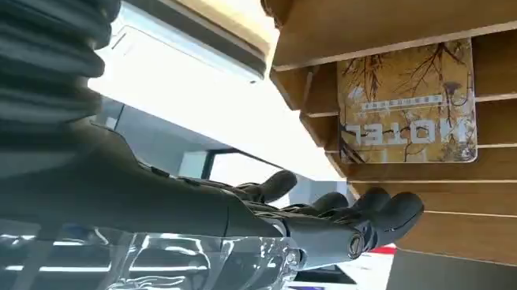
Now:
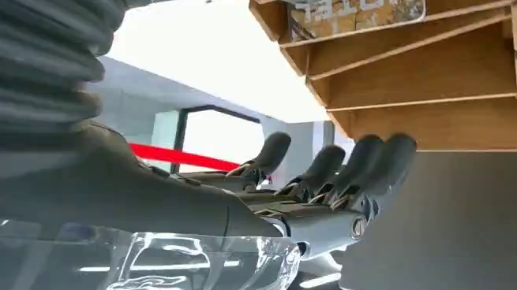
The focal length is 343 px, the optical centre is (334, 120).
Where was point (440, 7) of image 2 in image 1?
[490, 140]
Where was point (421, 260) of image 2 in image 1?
out of view
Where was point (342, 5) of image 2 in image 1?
[393, 135]
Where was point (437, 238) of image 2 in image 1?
out of view
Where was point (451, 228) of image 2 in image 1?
out of view
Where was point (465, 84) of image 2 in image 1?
[511, 202]
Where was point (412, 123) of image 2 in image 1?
[452, 227]
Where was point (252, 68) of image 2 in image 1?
[286, 133]
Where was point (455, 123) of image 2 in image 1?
[498, 234]
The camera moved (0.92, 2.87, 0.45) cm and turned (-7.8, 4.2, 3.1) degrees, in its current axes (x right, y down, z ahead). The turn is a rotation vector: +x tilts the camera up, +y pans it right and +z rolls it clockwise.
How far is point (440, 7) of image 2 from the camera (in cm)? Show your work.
In image 1: (490, 140)
Lens distortion: small
With the camera's turn undone = (490, 140) rotated by (7.8, -4.2, -3.1) degrees = (461, 86)
Disparity in y = 86 - 7 = 79 px
Pixels from centre = 86 - 120 = -34 px
Depth = (focal length * move down - pixels from centre * move ahead) / disparity = (343 * 2.87 - (-34) * 0.45) / 79 = (984.41 - (-15.3)) / 79 = 999.71 / 79 = 12.7 cm
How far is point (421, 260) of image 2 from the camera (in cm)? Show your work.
In image 1: out of view, so can't triangulate
Estimated depth ~ 23.8 cm
